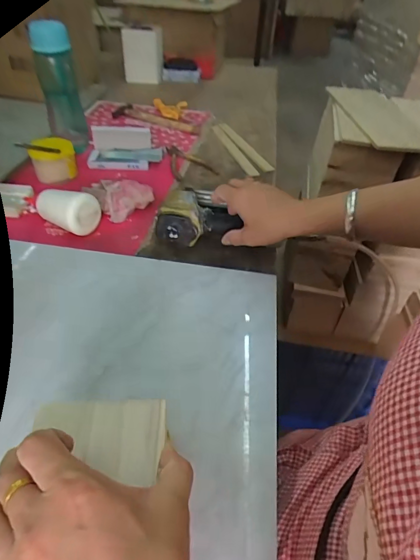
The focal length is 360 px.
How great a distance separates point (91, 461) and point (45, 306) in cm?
22.8

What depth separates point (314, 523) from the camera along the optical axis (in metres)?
0.29

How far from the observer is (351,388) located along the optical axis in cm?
88.7

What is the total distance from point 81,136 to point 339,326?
0.73 metres

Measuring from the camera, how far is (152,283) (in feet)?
1.61

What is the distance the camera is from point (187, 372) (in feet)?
1.28

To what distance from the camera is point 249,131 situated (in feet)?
3.08

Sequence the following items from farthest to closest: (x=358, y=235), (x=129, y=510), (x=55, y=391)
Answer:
(x=358, y=235), (x=55, y=391), (x=129, y=510)

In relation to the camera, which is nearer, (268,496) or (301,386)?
(268,496)

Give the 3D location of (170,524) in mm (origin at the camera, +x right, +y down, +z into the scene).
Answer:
(-22, 137, 201)

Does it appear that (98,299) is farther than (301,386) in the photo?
No

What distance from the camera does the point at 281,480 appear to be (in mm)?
372

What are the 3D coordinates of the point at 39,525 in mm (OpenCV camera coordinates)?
(-89, 128, 187)

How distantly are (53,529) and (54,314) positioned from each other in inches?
10.89

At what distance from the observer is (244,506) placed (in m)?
0.30

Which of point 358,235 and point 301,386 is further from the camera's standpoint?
point 301,386

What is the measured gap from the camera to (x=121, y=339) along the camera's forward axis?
1.372 feet

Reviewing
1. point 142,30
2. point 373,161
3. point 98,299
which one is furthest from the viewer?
point 142,30

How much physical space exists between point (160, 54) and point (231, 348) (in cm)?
116.0

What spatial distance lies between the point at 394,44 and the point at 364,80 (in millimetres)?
355

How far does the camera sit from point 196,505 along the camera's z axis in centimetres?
29.6

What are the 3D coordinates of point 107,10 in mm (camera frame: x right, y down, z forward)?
(-509, -1336, 1777)

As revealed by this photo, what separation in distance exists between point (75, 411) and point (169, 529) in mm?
127
